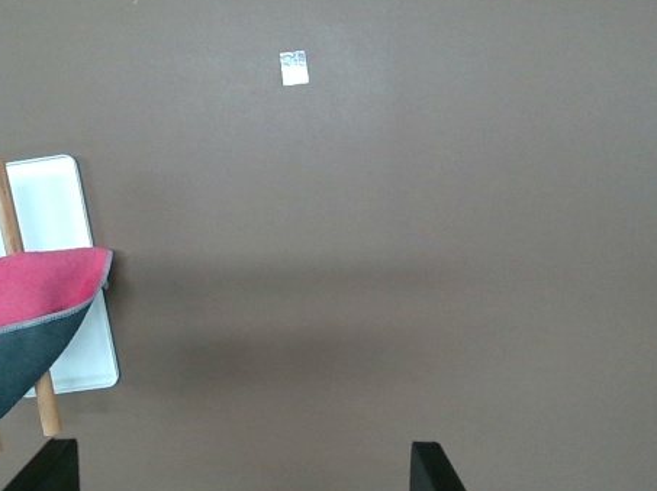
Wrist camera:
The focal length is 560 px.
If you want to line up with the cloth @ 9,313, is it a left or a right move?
Left
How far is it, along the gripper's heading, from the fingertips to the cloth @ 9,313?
About 287 mm
